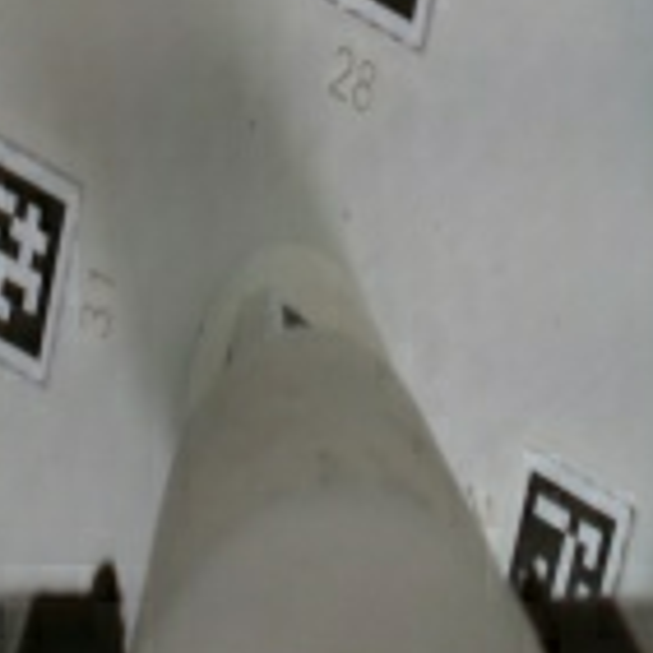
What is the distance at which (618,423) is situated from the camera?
16.5 centimetres

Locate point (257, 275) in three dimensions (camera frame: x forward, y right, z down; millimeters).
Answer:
(149, -14, -6)

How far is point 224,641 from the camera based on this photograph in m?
0.07

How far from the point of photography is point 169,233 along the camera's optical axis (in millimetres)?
151

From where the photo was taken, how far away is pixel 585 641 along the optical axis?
8.2 cm

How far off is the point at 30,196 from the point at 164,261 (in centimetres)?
2.9

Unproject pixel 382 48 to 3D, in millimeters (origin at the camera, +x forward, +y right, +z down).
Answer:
(151, 12, -32)

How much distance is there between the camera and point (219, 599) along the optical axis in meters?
0.07

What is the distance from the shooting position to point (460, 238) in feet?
0.52

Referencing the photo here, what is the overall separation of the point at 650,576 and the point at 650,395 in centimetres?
2.3

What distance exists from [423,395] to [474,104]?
0.119 ft

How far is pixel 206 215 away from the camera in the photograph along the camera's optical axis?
0.496 feet

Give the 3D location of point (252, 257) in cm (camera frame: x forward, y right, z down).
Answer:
(15.3, -1.6, -0.8)

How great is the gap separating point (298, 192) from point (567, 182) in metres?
0.06

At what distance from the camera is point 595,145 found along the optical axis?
0.16 metres

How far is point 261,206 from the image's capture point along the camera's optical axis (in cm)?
15.2

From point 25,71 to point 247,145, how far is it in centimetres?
4.6

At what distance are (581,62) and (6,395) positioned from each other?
0.13 meters
